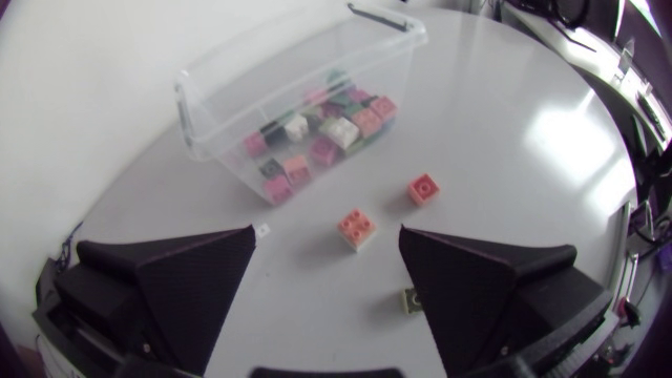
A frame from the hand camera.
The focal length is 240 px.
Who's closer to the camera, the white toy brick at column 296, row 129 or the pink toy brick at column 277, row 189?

the white toy brick

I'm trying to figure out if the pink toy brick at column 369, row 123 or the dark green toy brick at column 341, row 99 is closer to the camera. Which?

the dark green toy brick

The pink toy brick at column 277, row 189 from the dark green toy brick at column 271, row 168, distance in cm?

around 4.6 centimetres

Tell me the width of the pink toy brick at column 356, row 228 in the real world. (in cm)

around 3.3 centimetres

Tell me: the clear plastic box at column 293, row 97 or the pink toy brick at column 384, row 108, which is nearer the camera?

the clear plastic box

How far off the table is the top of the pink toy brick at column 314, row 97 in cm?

around 16.6 centimetres

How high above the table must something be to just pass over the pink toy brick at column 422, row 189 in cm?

around 2.1 centimetres

